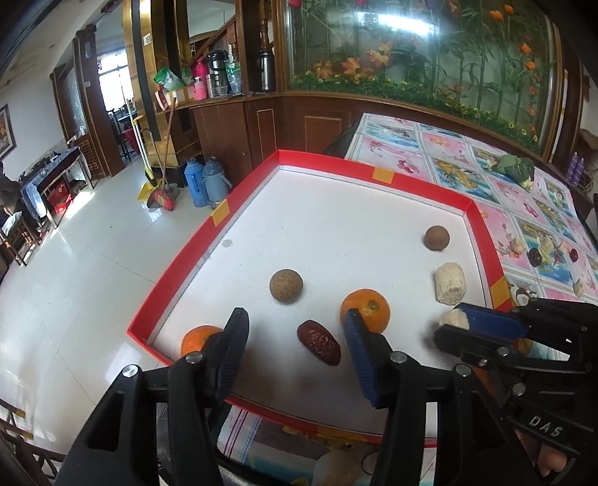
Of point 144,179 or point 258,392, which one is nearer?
point 258,392

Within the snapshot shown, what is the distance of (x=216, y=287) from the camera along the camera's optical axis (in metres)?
0.168

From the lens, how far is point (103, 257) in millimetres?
1332

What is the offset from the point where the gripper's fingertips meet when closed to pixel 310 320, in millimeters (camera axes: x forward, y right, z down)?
(12, 9, 8)

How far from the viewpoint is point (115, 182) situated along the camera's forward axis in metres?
2.300

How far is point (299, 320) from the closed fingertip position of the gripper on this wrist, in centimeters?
2.4

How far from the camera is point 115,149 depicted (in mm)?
2382

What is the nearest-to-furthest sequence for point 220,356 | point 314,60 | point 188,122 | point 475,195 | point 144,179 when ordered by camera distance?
point 220,356
point 475,195
point 314,60
point 188,122
point 144,179

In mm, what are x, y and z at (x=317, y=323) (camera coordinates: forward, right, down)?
(140, 13, 44)

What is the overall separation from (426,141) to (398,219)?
1.252ft

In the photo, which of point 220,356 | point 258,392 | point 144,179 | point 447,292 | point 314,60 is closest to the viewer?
point 220,356

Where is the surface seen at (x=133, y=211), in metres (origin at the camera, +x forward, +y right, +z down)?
(1.724, -1.504, -0.385)

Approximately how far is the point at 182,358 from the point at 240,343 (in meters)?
0.033

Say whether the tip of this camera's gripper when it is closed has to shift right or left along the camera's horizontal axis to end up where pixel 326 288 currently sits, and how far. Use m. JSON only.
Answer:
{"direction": "right", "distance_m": 0.023}

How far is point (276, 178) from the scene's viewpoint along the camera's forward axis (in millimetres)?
276

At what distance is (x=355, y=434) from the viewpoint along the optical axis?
0.090m

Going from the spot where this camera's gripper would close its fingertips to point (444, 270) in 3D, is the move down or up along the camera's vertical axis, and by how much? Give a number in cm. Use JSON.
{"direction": "up", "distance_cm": 2.0}

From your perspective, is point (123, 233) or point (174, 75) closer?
point (174, 75)

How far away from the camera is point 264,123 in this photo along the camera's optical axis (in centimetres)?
128.4

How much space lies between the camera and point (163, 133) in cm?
150.9

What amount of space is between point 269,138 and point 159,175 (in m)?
1.213

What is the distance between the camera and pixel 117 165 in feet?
8.260

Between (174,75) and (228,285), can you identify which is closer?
(228,285)

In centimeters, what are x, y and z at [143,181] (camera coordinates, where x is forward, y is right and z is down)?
(214.6, -176.6, -83.1)

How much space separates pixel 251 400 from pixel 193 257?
0.374ft

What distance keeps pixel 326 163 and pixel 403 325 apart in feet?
0.684

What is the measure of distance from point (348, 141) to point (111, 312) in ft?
4.781
